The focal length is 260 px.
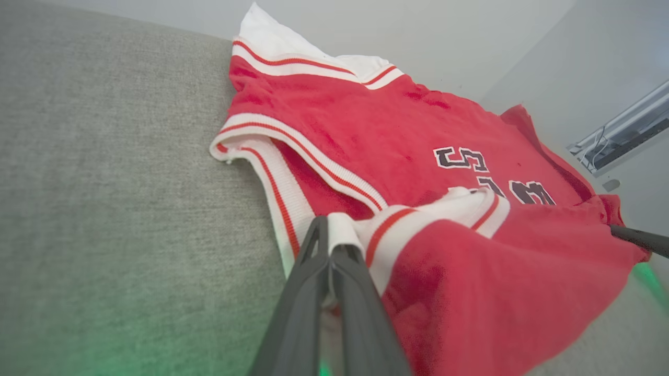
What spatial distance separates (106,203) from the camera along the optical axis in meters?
0.104

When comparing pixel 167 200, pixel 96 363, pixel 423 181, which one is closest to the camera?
pixel 96 363

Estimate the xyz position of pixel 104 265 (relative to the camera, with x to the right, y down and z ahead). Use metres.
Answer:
(-0.082, 0.031, 0.091)

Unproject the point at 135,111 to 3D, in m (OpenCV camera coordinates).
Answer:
(-0.107, -0.038, 0.139)

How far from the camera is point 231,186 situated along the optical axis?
0.424ft

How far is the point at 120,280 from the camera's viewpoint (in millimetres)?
90

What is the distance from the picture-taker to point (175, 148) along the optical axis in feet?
0.436

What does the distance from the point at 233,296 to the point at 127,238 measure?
0.047m

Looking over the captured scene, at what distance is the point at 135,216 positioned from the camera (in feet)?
0.343

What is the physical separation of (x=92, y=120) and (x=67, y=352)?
106 mm

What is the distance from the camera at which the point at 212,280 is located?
0.329 ft

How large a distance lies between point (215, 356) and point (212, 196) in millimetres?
66

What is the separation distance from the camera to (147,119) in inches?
5.45

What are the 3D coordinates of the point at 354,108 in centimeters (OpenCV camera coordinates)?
(1.8, -5.6, 20.0)

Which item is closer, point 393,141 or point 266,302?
point 266,302

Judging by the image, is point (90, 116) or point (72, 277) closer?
point (72, 277)

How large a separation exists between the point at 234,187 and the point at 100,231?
55mm

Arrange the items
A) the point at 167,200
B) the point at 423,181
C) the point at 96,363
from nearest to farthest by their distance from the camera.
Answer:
the point at 96,363, the point at 167,200, the point at 423,181

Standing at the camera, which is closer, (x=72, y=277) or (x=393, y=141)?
(x=72, y=277)

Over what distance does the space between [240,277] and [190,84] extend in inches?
5.28

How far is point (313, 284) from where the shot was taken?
2.71 inches

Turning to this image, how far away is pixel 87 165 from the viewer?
0.365ft
